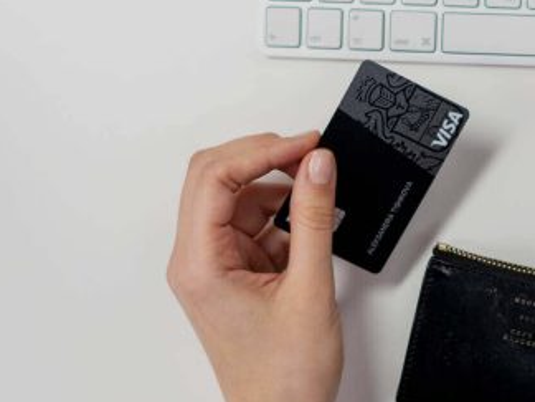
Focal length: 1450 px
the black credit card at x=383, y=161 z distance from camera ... 26 inches.
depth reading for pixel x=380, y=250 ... 26 inches.
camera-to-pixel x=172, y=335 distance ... 27 inches.
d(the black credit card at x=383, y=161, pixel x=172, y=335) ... 5 inches.
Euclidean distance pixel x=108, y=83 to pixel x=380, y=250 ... 6 inches.
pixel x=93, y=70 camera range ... 27 inches.
